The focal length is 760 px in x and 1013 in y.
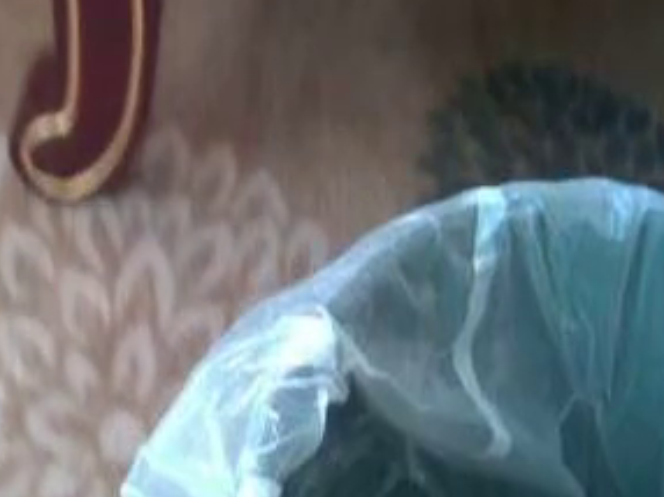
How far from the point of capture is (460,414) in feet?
0.81

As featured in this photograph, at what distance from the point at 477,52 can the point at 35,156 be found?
0.48 meters

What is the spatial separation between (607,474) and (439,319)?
0.07m

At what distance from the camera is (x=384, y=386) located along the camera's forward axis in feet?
0.75

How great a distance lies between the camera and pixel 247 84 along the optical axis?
2.330 feet

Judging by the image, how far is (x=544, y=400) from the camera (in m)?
0.26

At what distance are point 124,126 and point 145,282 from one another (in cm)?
9.3

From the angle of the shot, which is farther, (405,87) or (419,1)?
(419,1)

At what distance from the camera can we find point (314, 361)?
0.21 m

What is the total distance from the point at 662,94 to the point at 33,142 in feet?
2.24

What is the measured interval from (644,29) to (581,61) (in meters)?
0.12

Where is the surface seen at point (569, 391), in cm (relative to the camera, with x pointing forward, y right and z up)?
(26.4, 7.7, -3.6)

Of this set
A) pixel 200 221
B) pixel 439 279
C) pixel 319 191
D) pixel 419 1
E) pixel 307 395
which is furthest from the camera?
pixel 419 1

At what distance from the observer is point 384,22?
2.674ft

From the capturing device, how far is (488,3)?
2.908 ft

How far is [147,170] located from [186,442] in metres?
0.44

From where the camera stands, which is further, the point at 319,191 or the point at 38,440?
the point at 319,191

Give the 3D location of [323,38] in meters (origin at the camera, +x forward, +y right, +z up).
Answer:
(0.772, -0.012, 0.158)

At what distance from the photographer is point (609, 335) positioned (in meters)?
0.27

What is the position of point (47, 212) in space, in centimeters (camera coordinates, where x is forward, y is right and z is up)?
(58.0, -22.8, 2.3)

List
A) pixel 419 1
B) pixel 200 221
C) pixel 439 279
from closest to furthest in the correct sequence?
pixel 439 279 < pixel 200 221 < pixel 419 1

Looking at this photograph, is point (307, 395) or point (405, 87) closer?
point (307, 395)

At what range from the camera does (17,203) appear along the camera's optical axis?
1.880 ft
